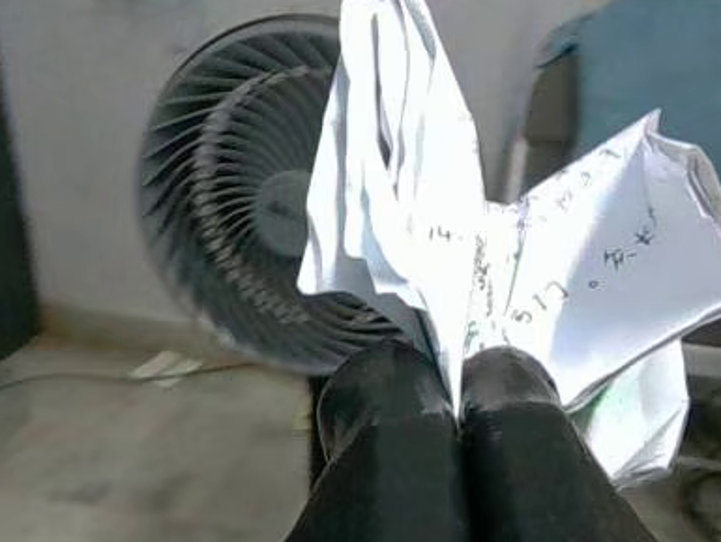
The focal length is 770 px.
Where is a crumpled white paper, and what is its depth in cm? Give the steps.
Location: (502, 248)
Opposite edges: (322, 130), (688, 331)
Apparent span = √((688 − 322)² + (331 − 130)²) = 418 px
Actual span ≈ 6.2 cm
Depth = focal length × actual span / apparent span = 770 × 6.2 / 418 = 11.4 cm
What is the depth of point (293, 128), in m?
0.494
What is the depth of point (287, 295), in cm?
53.2
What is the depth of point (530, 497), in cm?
6.5
